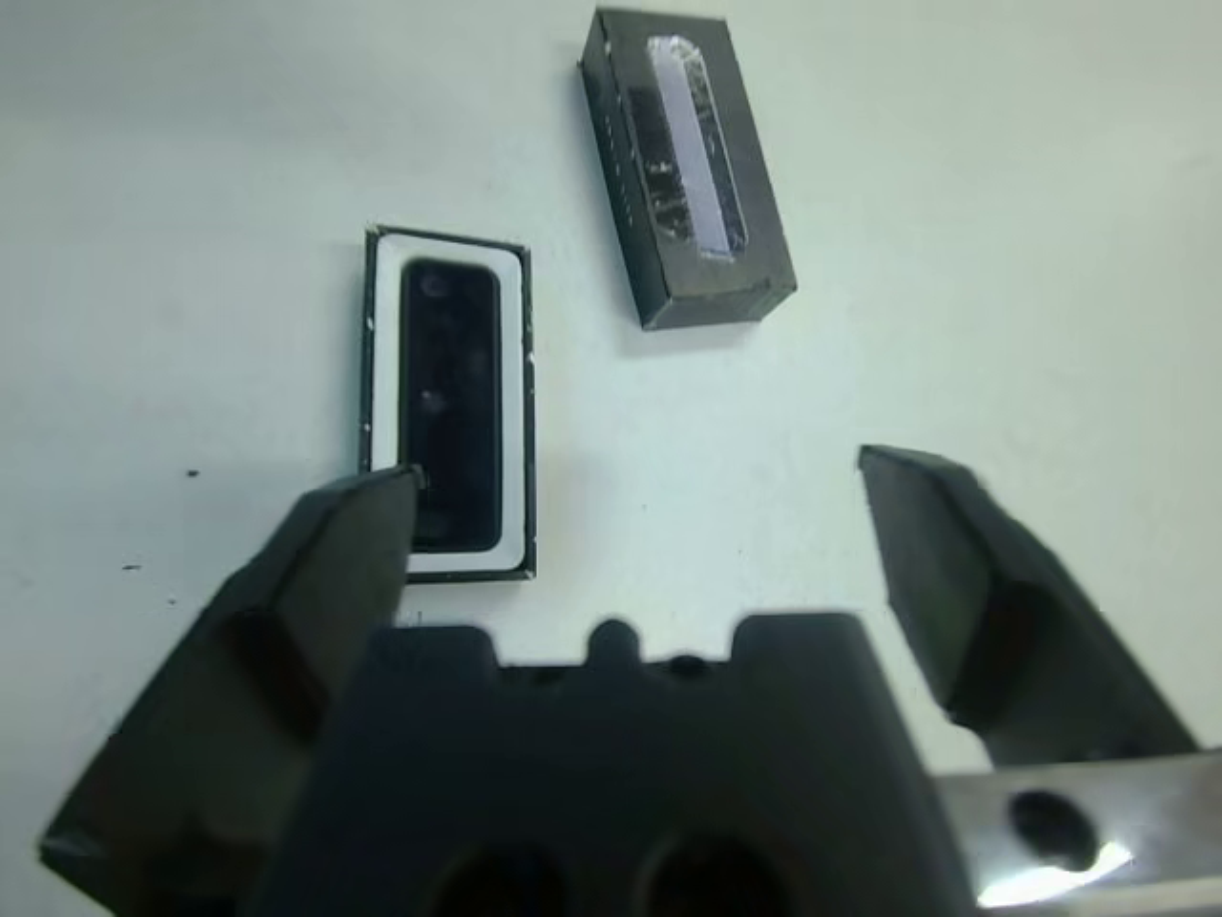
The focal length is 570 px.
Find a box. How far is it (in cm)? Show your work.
Position in the image: (384, 383)
Edge pixels: (445, 233), (449, 578)
Size in pixels = √((449 − 445)² + (578 − 233)²) = 345 px
Actual size ≈ 10.5 cm
Depth = focal length × actual size / size in pixels = 570 × 10.5 / 345 = 17.3 cm
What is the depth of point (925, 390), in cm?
25.2
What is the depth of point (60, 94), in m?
0.163
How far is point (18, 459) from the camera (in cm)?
14.9
